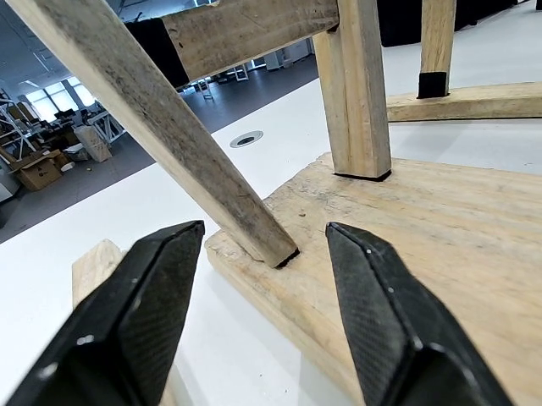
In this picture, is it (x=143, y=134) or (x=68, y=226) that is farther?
(x=68, y=226)

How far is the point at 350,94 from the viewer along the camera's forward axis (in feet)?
0.521

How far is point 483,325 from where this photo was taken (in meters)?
0.088

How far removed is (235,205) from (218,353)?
84 millimetres

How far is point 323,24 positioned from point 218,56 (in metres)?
0.066

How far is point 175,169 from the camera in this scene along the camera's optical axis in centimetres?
10.7

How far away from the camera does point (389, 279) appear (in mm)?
60

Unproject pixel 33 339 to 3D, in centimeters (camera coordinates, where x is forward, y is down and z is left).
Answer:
(19.5, 9.5, 18.2)

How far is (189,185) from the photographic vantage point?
0.369ft

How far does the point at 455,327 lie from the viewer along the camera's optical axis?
5.2 cm

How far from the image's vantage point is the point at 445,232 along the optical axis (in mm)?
123

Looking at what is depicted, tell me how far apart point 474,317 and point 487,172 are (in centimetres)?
9.7

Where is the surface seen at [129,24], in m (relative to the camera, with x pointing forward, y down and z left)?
(0.095, -0.071, 0.052)

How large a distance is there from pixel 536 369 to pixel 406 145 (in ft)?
0.709

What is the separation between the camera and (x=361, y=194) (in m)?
0.167

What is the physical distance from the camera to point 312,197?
0.597ft

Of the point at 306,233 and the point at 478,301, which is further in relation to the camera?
the point at 306,233

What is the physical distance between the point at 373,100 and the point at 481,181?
75 millimetres

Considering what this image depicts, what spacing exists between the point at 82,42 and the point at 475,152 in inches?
10.04

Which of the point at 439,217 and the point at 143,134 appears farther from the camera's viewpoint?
the point at 439,217

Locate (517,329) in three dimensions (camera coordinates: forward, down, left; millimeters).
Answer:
(83, 37, -81)

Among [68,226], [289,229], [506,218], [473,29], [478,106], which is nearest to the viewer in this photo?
[506,218]

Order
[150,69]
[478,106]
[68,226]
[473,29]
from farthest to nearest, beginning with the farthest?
[473,29] > [68,226] > [478,106] > [150,69]
